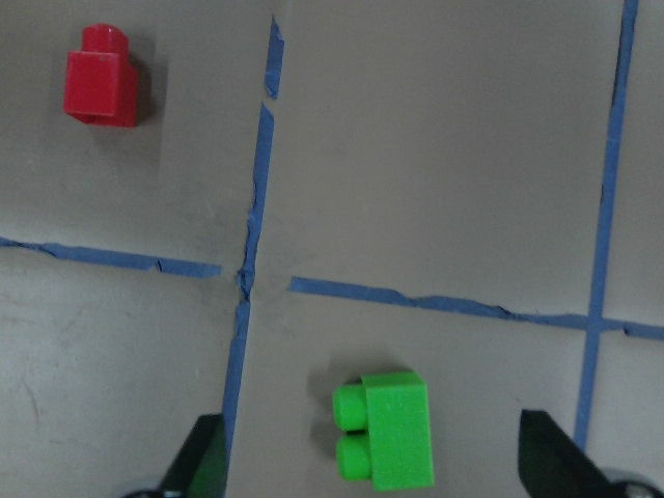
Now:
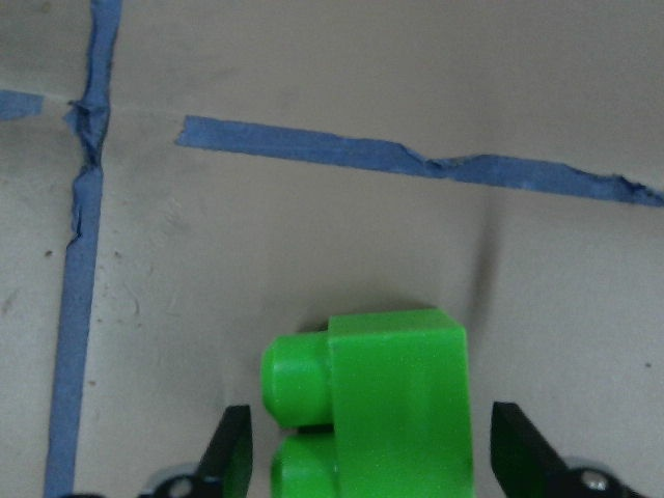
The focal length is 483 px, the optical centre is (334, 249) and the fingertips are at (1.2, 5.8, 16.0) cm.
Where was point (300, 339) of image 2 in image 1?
[351, 388]
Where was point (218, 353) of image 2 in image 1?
[305, 393]
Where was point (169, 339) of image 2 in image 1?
[281, 386]
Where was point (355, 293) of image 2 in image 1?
[373, 363]
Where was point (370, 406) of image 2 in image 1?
[385, 421]
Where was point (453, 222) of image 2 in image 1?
[420, 329]
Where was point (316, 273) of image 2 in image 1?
[354, 353]
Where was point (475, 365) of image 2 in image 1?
[431, 400]
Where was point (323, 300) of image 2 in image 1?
[357, 367]
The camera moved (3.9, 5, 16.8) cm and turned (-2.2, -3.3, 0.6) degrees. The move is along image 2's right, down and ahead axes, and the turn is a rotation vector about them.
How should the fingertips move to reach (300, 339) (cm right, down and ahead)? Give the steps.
In image 1: (351, 388)
Lens distortion: small
Without the rotation = (351, 388) rotated by (2.2, 3.3, -0.6) degrees = (380, 368)
Shift in x = 380 − 300 = 80 px
Pixels from centre = 380 − 334 = 46 px
Depth = (focal length × move right − pixels from centre × move ahead) / shift = (483 × 3.9 − 46 × 16.8) / 80 = (1883.7 − 772.8) / 80 = 1110.9 / 80 = 13.9 cm
Right of the camera = (x − centre x) × depth / focal length = (300 − 334) × 13.9 / 483 = -1.0 cm
Down from the camera = (y − centre y) × depth / focal length = (339 − 249) × 13.9 / 483 = 2.6 cm
Offset = (right, down, depth) − fingertips = (-1.0, 2.6, 13.9) − (1.2, 5.8, 16.0) = (-2.2, -3.2, -2.1) cm
Would the fingertips close on that exact spot? no
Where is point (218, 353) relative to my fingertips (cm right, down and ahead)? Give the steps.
In image 1: (305, 393)
Lens distortion: small
Without the rotation = (305, 393) rotated by (2.2, 3.3, -0.6) degrees = (334, 373)
Shift in x = 334 − 218 = 116 px
Pixels from centre = 334 − 334 = 0 px
Depth = (focal length × move right − pixels from centre × move ahead) / shift = (483 × 3.9 − 0 × 16.8) / 116 = (1883.7 − 0) / 116 = 1883.7 / 116 = 16.2 cm
Right of the camera = (x − centre x) × depth / focal length = (218 − 334) × 16.2 / 483 = -3.9 cm
Down from the camera = (y − centre y) × depth / focal length = (353 − 249) × 16.2 / 483 = 3.5 cm
Offset = (right, down, depth) − fingertips = (-3.9, 3.5, 16.2) − (1.2, 5.8, 16.0) = (-5.1, -2.3, 0.2) cm
Would the fingertips close on that exact spot? no
